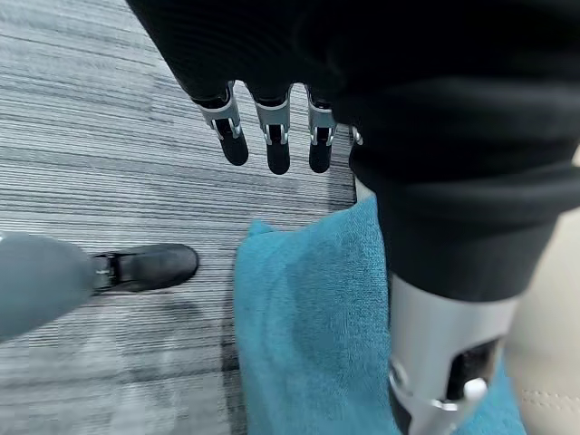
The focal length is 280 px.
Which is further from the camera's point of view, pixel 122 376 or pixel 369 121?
pixel 122 376

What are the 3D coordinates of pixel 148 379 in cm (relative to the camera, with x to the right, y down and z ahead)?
(-21.6, 21.2, 41.5)

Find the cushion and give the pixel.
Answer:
(308, 309)

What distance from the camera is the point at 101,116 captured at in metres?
0.477

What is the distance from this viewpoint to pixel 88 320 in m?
0.408

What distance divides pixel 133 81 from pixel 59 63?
0.115 meters

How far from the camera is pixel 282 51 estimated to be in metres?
0.068

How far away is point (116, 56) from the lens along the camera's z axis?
50.2cm

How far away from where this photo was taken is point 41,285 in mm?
212

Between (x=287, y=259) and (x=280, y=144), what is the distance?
0.120 m

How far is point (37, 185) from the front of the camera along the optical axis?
43.0 cm

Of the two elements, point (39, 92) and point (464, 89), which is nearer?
point (464, 89)

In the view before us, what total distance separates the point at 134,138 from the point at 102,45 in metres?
0.182

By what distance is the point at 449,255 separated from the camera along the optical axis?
0.057 metres

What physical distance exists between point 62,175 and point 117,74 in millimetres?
201

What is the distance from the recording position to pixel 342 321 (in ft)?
0.630

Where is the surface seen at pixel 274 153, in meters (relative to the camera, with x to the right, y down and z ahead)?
(-0.015, -0.054, 0.190)

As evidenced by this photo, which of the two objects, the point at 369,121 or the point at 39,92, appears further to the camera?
the point at 39,92
